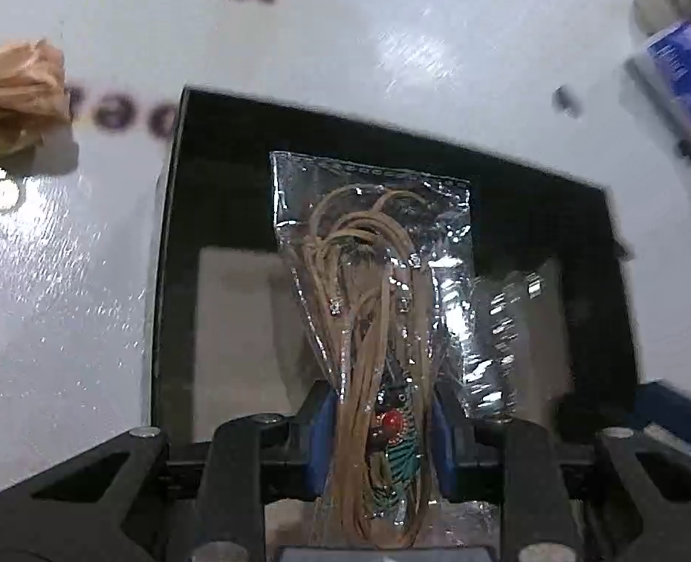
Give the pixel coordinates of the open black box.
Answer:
[166, 244]

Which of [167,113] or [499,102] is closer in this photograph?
[167,113]

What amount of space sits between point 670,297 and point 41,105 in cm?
40.0

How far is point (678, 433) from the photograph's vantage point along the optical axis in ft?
0.611

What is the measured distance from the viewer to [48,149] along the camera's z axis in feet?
0.687

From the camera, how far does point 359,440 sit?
14.9 cm

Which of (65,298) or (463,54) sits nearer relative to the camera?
(65,298)

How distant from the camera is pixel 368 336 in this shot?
0.158m

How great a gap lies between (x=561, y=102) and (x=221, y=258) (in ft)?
0.900

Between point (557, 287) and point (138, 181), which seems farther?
point (557, 287)

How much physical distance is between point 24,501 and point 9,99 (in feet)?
0.558

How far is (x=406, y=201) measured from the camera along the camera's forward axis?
0.607 ft

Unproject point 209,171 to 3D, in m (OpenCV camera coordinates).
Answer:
(-0.056, -0.045, 0.221)

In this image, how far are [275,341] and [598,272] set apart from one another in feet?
0.496

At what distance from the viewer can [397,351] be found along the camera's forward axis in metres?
0.163

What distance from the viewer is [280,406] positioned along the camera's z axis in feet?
0.715

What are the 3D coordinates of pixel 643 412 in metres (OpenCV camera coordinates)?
(0.125, 0.057, 0.206)

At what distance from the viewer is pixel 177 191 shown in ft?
0.728
